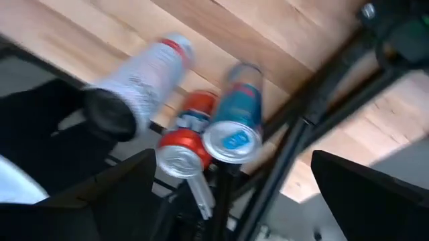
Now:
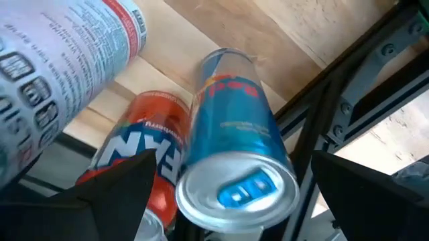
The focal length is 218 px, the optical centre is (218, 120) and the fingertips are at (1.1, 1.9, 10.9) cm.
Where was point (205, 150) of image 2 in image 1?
[218, 120]
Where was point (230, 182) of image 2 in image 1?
[229, 136]
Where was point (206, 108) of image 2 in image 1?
[224, 100]
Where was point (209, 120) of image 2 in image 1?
[221, 106]
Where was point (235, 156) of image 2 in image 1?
[231, 123]
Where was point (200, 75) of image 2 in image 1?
[224, 80]
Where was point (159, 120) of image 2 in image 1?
[201, 108]
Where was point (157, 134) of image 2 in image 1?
[200, 117]
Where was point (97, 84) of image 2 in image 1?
[168, 90]
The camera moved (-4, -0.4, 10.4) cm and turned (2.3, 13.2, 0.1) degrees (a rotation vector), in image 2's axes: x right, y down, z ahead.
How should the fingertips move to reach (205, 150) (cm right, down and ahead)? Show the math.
In image 1: (218, 120)
Lens distortion: small
Corrected for the turn = (218, 120) rotated by (-2.3, -13.2, -0.1) degrees = (167, 129)
Disparity in x = 167 - 205 = -38 px
Pixels from centre = 167 - 218 = -51 px
Depth = (focal length × move right - pixels from centre × move ahead) / disparity = (218 × (-4) - (-51) × 10.4) / (-38) = (-872 - (-530.4)) / (-38) = -341.6 / (-38) = 9.0 cm
Right of the camera = (x - centre x) × depth / focal length = (205 - 218) × 9.0 / 218 = -0.5 cm
Down from the camera = (y - centre y) × depth / focal length = (150 - 120) × 9.0 / 218 = 1.2 cm
Offset = (right, down, depth) - fingertips = (-0.5, 1.2, 9.0) - (1.1, 1.9, 10.9) = (-1.6, -0.7, -1.9) cm
Between the fingers? maybe
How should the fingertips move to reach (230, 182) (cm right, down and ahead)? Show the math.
In image 1: (229, 136)
Lens distortion: small
Corrected for the turn = (229, 136) rotated by (-2.3, -13.2, -0.1) degrees = (178, 145)
Disparity in x = 178 - 230 = -52 px
Pixels from centre = 178 - 218 = -40 px
Depth = (focal length × move right - pixels from centre × move ahead) / disparity = (218 × (-4) - (-40) × 10.4) / (-52) = (-872 - (-416)) / (-52) = -456 / (-52) = 8.8 cm
Right of the camera = (x - centre x) × depth / focal length = (230 - 218) × 8.8 / 218 = 0.5 cm
Down from the camera = (y - centre y) × depth / focal length = (182 - 120) × 8.8 / 218 = 2.5 cm
Offset = (right, down, depth) - fingertips = (0.5, 2.5, 8.8) - (1.1, 1.9, 10.9) = (-0.6, 0.6, -2.1) cm
Between the fingers? yes
